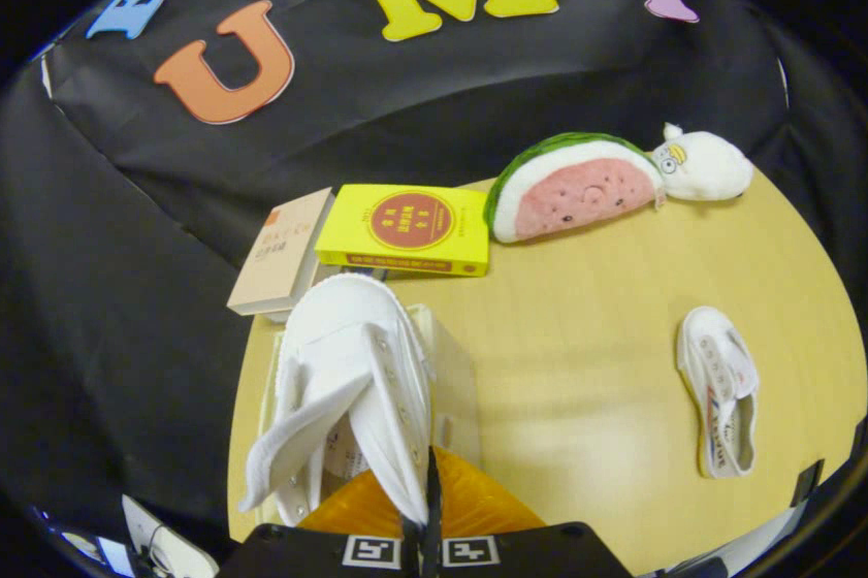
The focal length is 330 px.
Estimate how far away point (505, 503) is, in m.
0.092
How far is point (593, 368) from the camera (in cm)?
36.8
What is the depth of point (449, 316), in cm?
48.8
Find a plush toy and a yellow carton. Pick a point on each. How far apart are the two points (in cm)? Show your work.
Plush toy: at (582, 178), depth ~ 40.9 cm
Yellow carton: at (399, 226), depth ~ 50.8 cm
Offset in the image plane ~ 27.4 cm
Depth offset = 50.8 - 40.9 = 9.9 cm
Distance = sqrt(offset in the image plane**2 + depth offset**2) = sqrt(27.4**2 + 9.9**2) = 29.1 cm
